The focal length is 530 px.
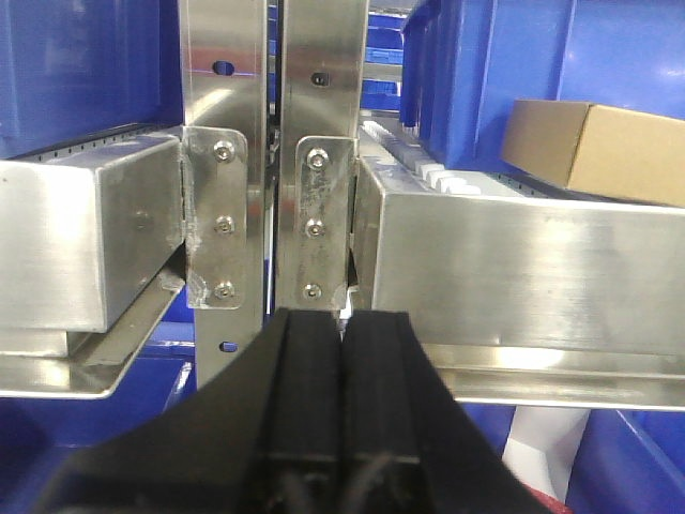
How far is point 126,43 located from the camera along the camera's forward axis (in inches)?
20.60

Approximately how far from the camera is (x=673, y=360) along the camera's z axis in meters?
0.270

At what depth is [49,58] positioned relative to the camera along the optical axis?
1.278 feet

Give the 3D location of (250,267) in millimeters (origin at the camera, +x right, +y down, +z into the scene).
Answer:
(-54, 23, 358)

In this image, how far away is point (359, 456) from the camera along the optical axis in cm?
7.1

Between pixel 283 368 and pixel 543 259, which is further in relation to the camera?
pixel 543 259

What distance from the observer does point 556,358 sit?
0.260 metres

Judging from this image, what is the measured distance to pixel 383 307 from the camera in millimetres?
234

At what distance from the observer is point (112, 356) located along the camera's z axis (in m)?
0.252

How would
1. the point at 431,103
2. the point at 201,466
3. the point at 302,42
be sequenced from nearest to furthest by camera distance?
1. the point at 201,466
2. the point at 302,42
3. the point at 431,103

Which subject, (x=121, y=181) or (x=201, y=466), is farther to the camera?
(x=121, y=181)

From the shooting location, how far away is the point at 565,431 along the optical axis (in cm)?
87.9

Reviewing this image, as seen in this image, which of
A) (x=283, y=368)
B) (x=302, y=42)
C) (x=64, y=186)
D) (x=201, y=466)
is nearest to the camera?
(x=201, y=466)

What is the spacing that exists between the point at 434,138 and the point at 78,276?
1.266 ft

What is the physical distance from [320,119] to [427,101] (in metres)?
0.284

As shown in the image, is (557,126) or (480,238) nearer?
(480,238)

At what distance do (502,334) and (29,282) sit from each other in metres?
0.206

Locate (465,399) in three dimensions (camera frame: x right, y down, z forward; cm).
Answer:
(6.5, 8.1, 25.7)

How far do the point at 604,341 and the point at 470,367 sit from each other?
66 millimetres

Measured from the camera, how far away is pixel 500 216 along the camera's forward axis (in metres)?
0.226

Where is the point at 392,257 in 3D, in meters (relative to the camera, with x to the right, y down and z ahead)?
(0.027, 0.011, 0.233)

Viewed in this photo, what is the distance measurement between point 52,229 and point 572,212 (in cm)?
21.2

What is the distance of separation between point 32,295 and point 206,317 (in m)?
0.156
